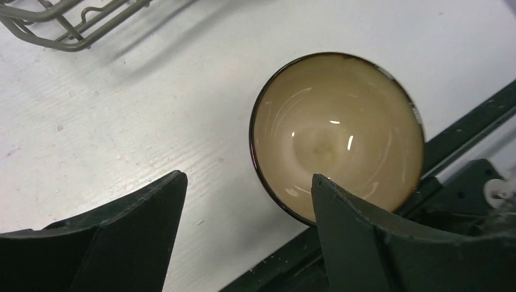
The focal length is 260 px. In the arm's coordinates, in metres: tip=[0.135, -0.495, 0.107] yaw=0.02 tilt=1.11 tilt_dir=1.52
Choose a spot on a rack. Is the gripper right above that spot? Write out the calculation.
Rack: at (69, 28)
Going straight down, the gripper lands at: (238, 189)
Offset right in the image ≈ -0.159 m
Offset up in the image ≈ 0.142 m
Image right, in the arm's axes = (cos(yaw), sin(yaw)) = (cos(0.02), sin(0.02)) = (1.000, 0.020)
Image up, in the arm's axes = (-sin(yaw), cos(yaw)) = (-0.020, 1.000)
Move = offset right · image right + offset up · image up = -0.159 · (1.000, 0.020) + 0.142 · (-0.020, 1.000) = (-0.162, 0.139) m
New position = tip + move = (0.135, -0.495) + (-0.162, 0.139) = (-0.027, -0.356) m
Distance to move = √((-0.162)² + 0.139²) = 0.213 m
Lined up (within 0.02 m)? 0.213 ≥ 0.02, so no
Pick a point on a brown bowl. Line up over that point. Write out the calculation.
Brown bowl: at (338, 137)
Going straight down, the gripper lands at: (238, 189)
Offset right in the image ≈ 0.087 m
Offset up in the image ≈ 0.045 m
Image right, in the arm's axes = (cos(yaw), sin(yaw)) = (cos(0.02), sin(0.02)) = (1.000, 0.020)
Image up, in the arm's axes = (-sin(yaw), cos(yaw)) = (-0.020, 1.000)
Move = offset right · image right + offset up · image up = 0.087 · (1.000, 0.020) + 0.045 · (-0.020, 1.000) = (0.086, 0.047) m
New position = tip + move = (0.135, -0.495) + (0.086, 0.047) = (0.221, -0.448) m
Distance to move = √(0.086² + 0.047²) = 0.098 m
Lined up before moving (within 0.02 m)? 0.098 ≥ 0.02, so no
